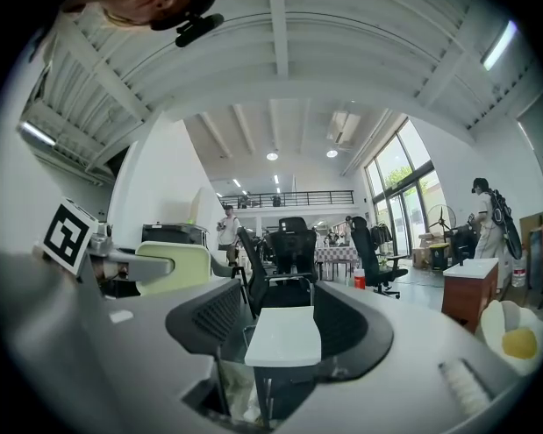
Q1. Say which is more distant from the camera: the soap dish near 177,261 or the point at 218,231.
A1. the point at 218,231

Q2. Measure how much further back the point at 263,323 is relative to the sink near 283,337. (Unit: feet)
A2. 0.3 ft

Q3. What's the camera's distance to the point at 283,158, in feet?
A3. 22.4 ft

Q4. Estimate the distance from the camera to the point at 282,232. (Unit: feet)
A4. 4.5 ft

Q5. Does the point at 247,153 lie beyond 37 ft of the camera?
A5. no

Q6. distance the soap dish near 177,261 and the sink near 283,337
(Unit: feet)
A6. 1.6 ft

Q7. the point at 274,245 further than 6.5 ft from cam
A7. no

